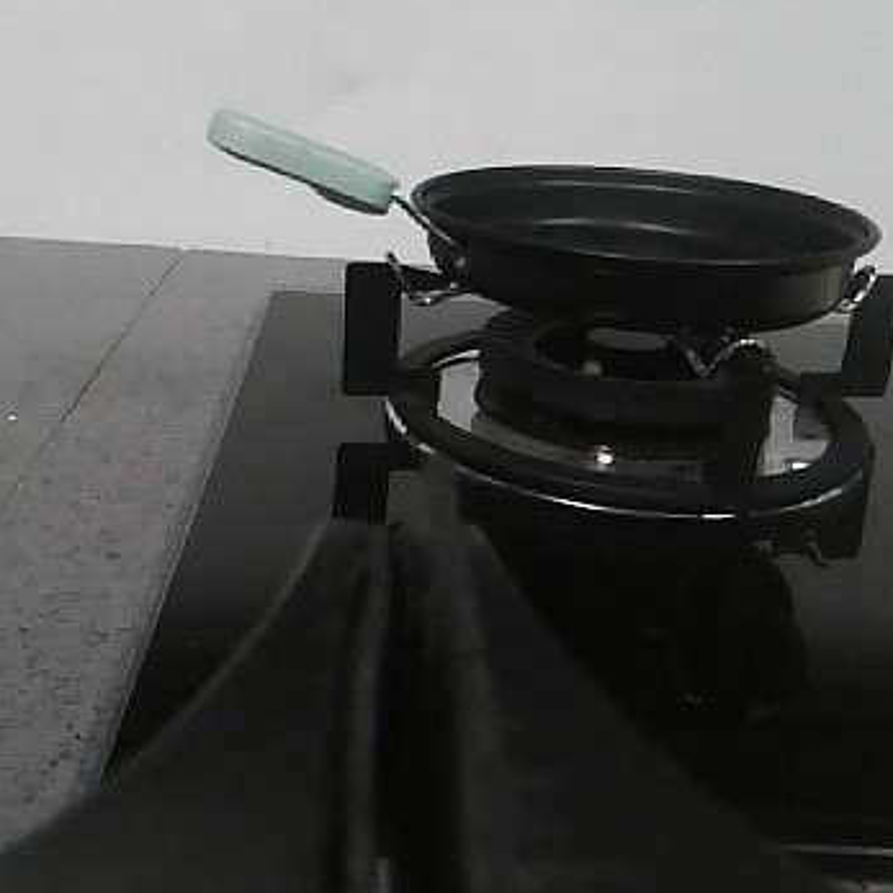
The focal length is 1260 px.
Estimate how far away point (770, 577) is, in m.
0.372
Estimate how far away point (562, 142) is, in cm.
72.6
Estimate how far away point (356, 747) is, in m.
0.081
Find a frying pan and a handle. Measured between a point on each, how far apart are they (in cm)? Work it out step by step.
Frying pan: at (549, 258), depth ≈ 39.9 cm
Handle: at (348, 181), depth ≈ 37.1 cm
Gap across the image ≈ 6.6 cm
Depth gap = 39.9 − 37.1 = 2.8 cm
Distance = √(gap across the image² + depth gap²) = √(6.6² + 2.8²) = 7.2 cm
